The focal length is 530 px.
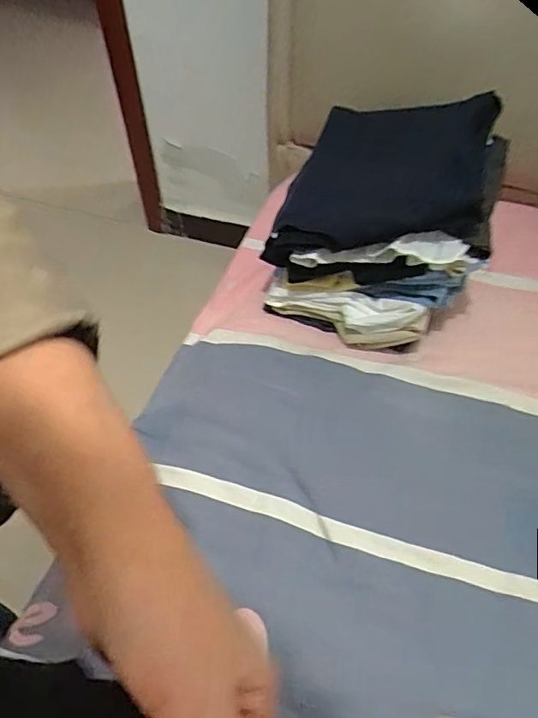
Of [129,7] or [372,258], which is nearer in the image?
[372,258]

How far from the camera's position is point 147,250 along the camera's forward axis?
170.4 centimetres

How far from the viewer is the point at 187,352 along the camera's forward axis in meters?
0.806

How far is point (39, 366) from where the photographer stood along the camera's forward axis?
216 millimetres

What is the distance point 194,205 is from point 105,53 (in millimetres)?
459

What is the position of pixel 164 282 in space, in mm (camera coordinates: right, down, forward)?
(-343, -253, 1744)

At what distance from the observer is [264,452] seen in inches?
26.87

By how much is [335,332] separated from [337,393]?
0.389 feet

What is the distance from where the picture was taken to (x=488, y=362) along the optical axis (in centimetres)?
77.2

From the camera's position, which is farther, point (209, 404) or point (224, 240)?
point (224, 240)

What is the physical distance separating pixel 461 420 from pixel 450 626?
26.4 cm

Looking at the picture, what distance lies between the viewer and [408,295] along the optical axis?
2.403ft

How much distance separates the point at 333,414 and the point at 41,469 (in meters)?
0.543

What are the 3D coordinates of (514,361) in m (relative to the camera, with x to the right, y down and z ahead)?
(0.354, 0.004, 0.763)

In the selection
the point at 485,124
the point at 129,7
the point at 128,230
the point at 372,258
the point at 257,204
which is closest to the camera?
the point at 372,258

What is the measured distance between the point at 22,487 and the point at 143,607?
77 millimetres

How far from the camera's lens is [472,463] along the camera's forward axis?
68.6cm

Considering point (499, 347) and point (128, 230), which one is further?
point (128, 230)

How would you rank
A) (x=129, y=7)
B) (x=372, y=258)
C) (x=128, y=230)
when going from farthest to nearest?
(x=128, y=230) > (x=129, y=7) > (x=372, y=258)

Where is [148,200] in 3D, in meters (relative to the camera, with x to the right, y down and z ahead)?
(-0.369, -0.485, 1.623)

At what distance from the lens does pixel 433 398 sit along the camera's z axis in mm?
736

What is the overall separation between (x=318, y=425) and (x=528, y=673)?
345 millimetres

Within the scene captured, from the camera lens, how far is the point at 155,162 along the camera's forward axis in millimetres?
1533
